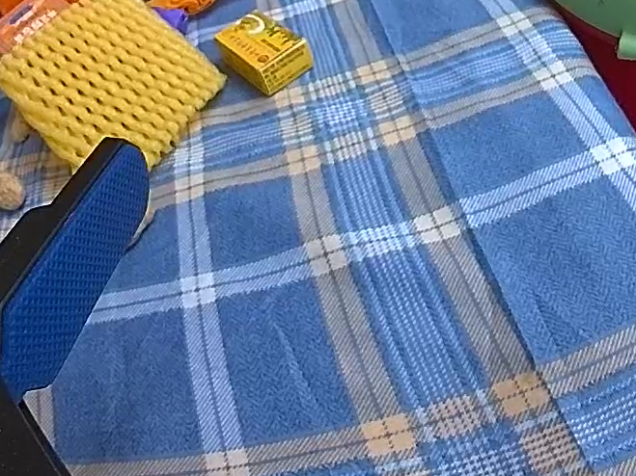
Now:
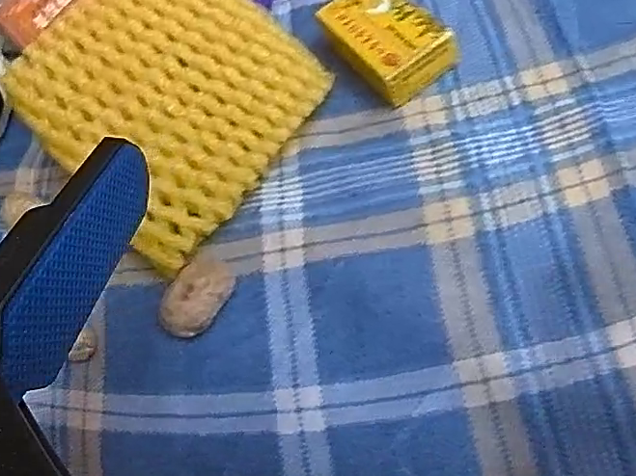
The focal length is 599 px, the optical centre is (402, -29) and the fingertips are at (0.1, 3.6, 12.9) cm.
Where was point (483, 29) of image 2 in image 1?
[333, 44]
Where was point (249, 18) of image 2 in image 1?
[167, 35]
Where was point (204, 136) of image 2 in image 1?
[134, 108]
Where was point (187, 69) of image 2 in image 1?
[124, 65]
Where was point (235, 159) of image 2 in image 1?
[155, 124]
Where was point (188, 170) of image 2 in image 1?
[123, 130]
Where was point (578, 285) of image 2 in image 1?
[392, 193]
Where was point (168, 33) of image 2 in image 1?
[111, 41]
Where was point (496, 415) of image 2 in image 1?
[335, 280]
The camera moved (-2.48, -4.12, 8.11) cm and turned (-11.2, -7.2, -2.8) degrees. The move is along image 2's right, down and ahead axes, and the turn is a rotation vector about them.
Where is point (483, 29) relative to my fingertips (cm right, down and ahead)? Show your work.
Match in image 1: (333, 44)
Lens distortion: small
With the camera's turn undone = (333, 44) rotated by (11.2, 7.2, 2.8) degrees = (408, -75)
Shift in y = -75 − 29 = -104 px
Pixels from centre = -75 − (-29) = -46 px
Depth = (focal length × move down − pixels from centre × move ahead) ÷ shift = (599 × (-4.12) − (-46) × 8.11) ÷ (-104) = (-2467.88 − (-373.06)) ÷ (-104) = -2094.82 ÷ (-104) = 20.1 cm
Right of the camera = (x − centre x) × depth ÷ focal length = (483 − 402) × 20.1 ÷ 599 = 2.7 cm
Down from the camera = (y − centre y) × depth ÷ focal length = (29 − (-29)) × 20.1 ÷ 599 = 1.9 cm
Offset = (right, down, depth) − fingertips = (2.7, 1.9, 20.1) − (0.1, 3.6, 12.9) = (2.6, -1.7, 7.2) cm
Would the fingertips close on that exact spot? no
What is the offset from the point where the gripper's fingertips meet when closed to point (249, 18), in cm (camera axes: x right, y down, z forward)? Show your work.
Match in image 1: (167, 35)
Lens distortion: noticeable, but triangulation still works here
With the camera's turn undone = (167, 35) rotated by (11.2, 7.2, 2.8) degrees = (250, -92)
Shift in y = -92 − 18 = -110 px
Pixels from centre = -92 − (-29) = -63 px
Depth = (focal length × move down − pixels from centre × move ahead) ÷ shift = (599 × (-4.12) − (-63) × 8.11) ÷ (-110) = (-2467.88 − (-510.93)) ÷ (-110) = -1956.95 ÷ (-110) = 17.8 cm
Right of the camera ≈ -4.7 cm
Down from the camera ≈ 1.4 cm
Offset = (right, down, depth) − fingertips = (-4.7, 1.4, 17.8) − (0.1, 3.6, 12.9) = (-4.8, -2.2, 4.9) cm
Would the fingertips close on that exact spot? no
